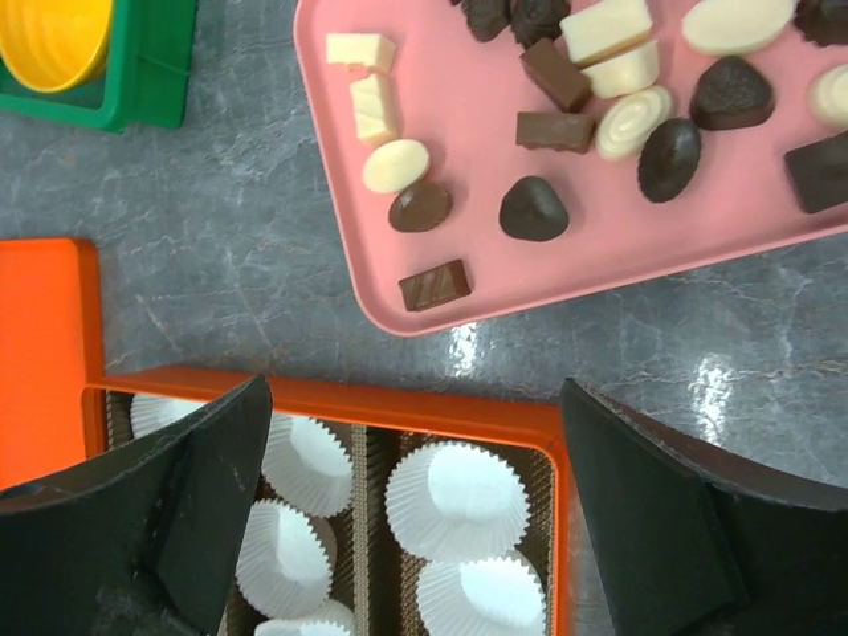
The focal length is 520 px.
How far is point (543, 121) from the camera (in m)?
0.25
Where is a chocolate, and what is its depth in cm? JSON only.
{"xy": [734, 98], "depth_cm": 21.8}
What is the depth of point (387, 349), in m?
0.32
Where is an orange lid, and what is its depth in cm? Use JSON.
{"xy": [51, 345], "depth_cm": 44.9}
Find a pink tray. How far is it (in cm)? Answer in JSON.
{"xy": [460, 89], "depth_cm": 28.2}
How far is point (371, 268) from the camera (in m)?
0.31
